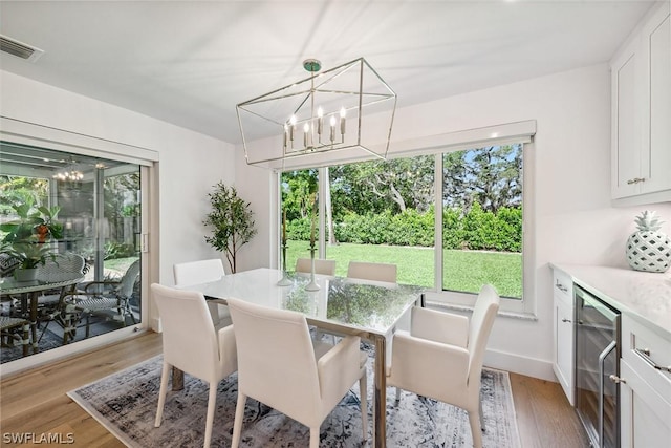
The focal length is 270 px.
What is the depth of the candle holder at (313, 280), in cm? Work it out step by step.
Edge pixels: (313, 247), (308, 291)
Actual span ≈ 33.8 cm
Span in the image = √((313 - 308)² + (291 - 247)²) = 44 px
Depth = focal length × actual span / span in the image = 270 × 33.8 / 44 = 207.4 cm
